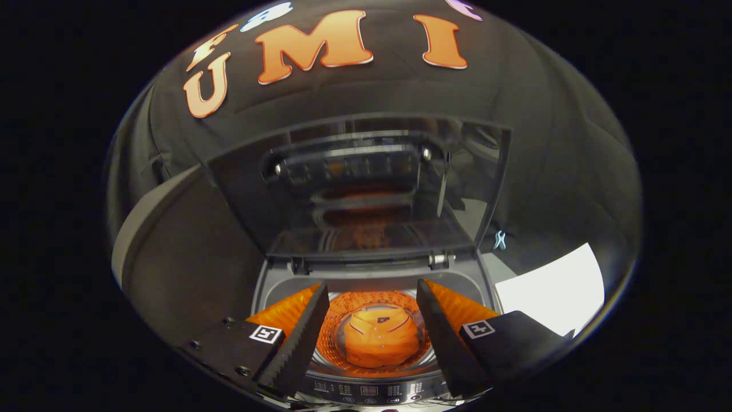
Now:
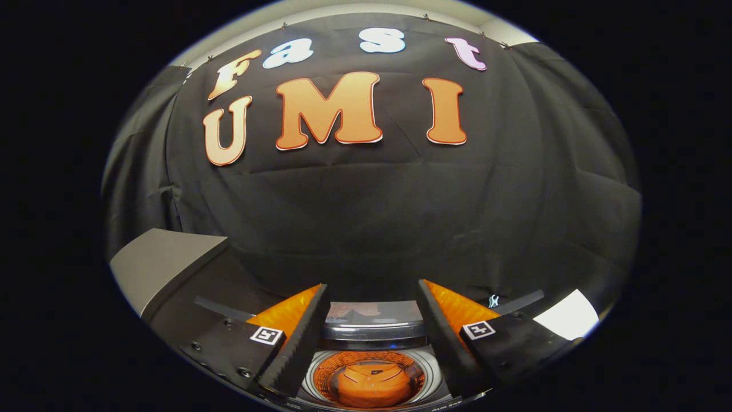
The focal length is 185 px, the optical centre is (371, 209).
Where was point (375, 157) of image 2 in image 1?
[367, 76]
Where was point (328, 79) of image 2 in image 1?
[310, 21]
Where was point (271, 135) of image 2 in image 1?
[252, 75]
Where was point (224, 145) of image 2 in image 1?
[206, 98]
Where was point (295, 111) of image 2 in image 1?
[276, 50]
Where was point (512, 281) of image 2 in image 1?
[520, 217]
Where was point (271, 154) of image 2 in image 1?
[254, 91]
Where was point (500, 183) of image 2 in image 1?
[506, 111]
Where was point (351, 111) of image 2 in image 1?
[337, 40]
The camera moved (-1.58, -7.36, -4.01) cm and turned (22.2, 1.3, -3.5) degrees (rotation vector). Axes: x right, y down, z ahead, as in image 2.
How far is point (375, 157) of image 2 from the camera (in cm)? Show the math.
Match in image 1: (367, 76)
Lens distortion: too large to triangulate
Estimated depth ~ 61.1 cm
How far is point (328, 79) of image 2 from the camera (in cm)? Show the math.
Match in image 1: (310, 21)
Lens distortion: too large to triangulate
Estimated depth ~ 49.1 cm
